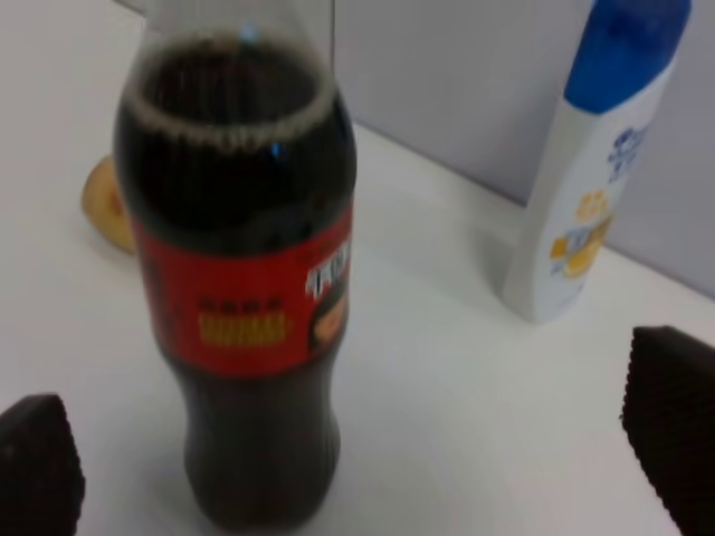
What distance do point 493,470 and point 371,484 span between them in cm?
4.8

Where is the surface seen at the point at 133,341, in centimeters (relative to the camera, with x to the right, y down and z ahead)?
(-9.8, 3.2, 29.8)

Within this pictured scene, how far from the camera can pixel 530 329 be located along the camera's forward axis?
313mm

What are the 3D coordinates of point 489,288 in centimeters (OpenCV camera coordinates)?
(6.3, 1.0, 32.9)

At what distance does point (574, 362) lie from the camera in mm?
303

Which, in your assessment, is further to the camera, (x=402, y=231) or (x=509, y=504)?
(x=402, y=231)

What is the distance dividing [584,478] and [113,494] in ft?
0.580

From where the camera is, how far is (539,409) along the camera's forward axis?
285mm

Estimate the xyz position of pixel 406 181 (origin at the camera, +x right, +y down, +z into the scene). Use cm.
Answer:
(2.6, -4.8, 37.7)

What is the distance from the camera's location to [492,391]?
289mm

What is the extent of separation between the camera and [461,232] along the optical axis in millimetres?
355

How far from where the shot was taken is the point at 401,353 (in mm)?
299

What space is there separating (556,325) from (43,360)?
8.88 inches

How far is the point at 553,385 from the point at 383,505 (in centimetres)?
9.3

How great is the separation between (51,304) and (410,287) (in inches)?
6.42

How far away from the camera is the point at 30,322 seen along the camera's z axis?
11.79 inches

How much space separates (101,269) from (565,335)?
21.9 cm

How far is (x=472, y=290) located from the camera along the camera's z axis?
0.328m

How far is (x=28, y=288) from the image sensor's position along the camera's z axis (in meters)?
0.312

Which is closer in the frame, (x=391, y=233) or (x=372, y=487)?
(x=372, y=487)
